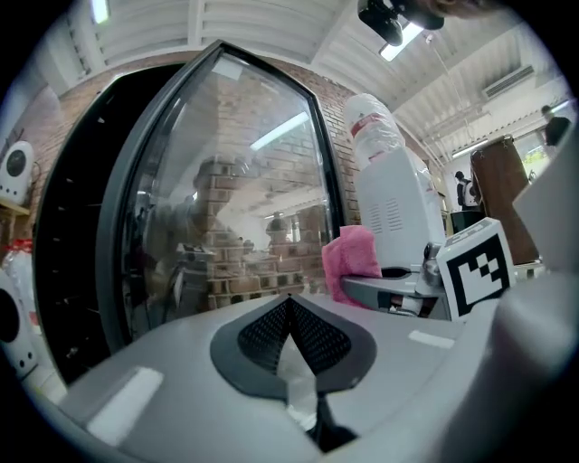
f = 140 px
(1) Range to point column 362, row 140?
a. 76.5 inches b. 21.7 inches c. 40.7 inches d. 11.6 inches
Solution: b
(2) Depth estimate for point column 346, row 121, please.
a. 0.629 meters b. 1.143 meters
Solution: a
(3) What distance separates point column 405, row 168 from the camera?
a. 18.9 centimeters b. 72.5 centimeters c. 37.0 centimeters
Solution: c
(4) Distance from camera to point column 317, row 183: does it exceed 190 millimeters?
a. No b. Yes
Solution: b
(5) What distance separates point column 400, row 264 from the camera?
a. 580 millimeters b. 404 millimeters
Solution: b
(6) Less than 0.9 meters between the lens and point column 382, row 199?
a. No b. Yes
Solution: b
